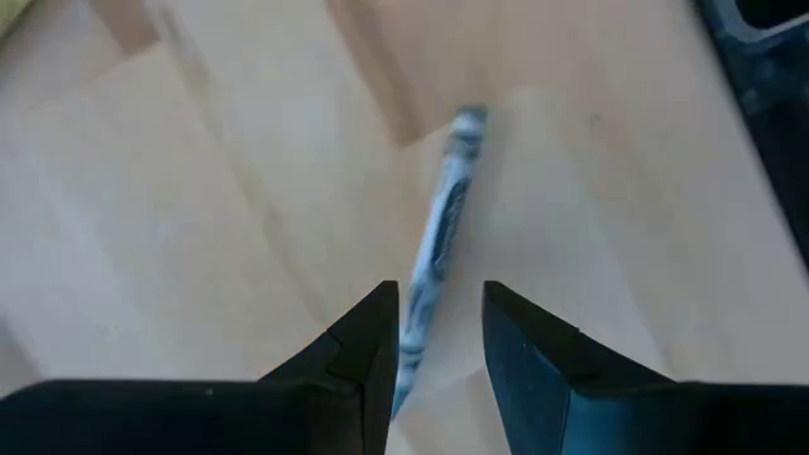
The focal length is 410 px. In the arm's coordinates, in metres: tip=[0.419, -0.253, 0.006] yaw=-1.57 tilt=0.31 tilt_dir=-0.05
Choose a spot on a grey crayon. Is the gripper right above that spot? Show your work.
Grey crayon: at (437, 240)
Spot straight below the gripper: (440, 293)
Gap right in the picture ~ -0.001 m
Gap up in the picture ~ 0.016 m
Picture right, in the arm's axes = (cos(yaw), sin(yaw)) = (cos(-1.57), sin(-1.57)) = (0.001, -1.000)
Picture up, in the arm's axes = (-sin(yaw), cos(yaw)) = (1.000, 0.001)
Move = gap right * picture right + gap up * picture up = -0.001 * (0.001, -1.000) + 0.016 * (1.000, 0.001) = (0.016, 0.001) m
Goal = tip + move = (0.419, -0.253) + (0.016, 0.001) = (0.435, -0.252) m
Distance to move = sqrt(0.016**2 + 0.001**2) = 0.016 m
Lined up (within 0.02 m)? 0.016 < 0.02, so yes
